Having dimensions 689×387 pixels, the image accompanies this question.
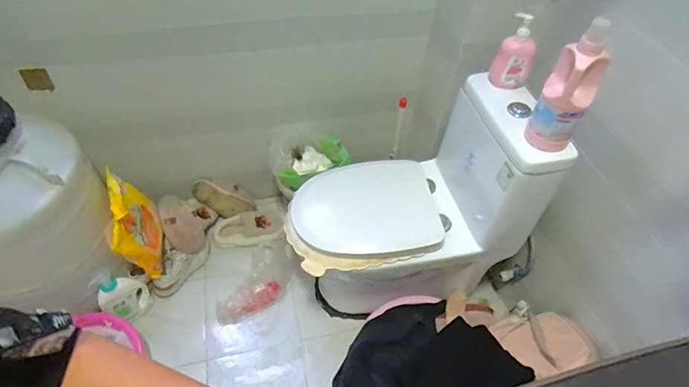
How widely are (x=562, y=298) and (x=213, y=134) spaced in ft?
3.963

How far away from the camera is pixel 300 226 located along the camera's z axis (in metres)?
1.321

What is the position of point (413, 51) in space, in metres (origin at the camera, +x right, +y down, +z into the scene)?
(0.211, -0.434, 1.308)

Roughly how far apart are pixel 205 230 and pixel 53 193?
0.555m

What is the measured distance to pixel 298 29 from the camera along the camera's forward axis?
1.242 m

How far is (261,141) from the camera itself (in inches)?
60.28

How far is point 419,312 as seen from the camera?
1293 mm

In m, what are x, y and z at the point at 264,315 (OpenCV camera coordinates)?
(-0.273, 0.415, 1.457)

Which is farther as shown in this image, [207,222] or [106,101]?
[207,222]

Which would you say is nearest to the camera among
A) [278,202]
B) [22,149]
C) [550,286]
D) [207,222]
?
[22,149]

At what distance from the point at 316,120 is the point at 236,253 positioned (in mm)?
567

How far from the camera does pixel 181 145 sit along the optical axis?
149.5 centimetres

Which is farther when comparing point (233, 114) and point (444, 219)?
point (233, 114)

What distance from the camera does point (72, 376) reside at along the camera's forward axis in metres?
0.352

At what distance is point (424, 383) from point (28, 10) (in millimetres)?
1378

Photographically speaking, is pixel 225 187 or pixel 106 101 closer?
pixel 106 101

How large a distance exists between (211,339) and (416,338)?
0.674 m

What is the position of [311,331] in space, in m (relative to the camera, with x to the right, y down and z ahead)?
(-0.111, 0.463, 1.431)

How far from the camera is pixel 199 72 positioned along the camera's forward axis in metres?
1.323

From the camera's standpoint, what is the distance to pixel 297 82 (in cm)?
137.6

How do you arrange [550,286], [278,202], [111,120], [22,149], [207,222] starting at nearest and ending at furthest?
1. [22,149]
2. [550,286]
3. [111,120]
4. [207,222]
5. [278,202]

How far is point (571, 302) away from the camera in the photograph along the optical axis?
1.159 m

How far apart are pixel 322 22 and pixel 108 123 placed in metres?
0.771
